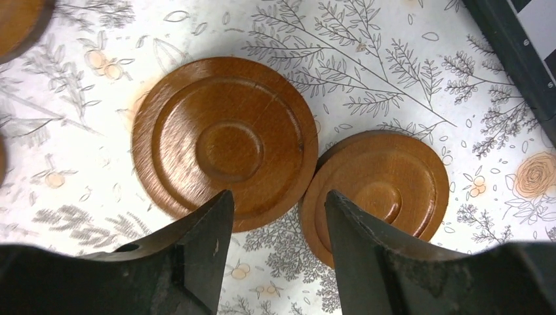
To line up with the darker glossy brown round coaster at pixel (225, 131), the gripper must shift left.
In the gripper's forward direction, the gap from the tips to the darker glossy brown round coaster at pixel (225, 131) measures 0.041 meters.
